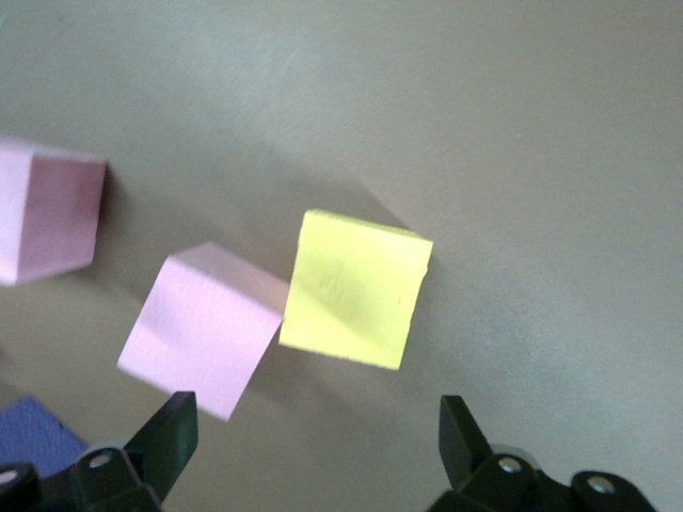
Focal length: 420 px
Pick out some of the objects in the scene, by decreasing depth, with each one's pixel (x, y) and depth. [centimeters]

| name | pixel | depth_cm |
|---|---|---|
| pink cube | [50, 197] | 20.3 |
| yellow cube | [354, 285] | 19.2 |
| pink cube | [209, 316] | 19.2 |

